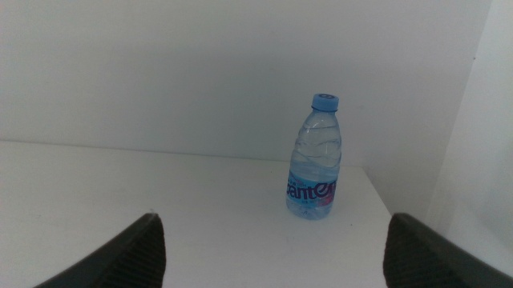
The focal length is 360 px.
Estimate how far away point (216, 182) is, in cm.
55.1
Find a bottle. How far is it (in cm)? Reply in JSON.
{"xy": [317, 149], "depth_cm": 43.9}
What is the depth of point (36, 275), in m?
0.350
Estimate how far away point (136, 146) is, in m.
0.642
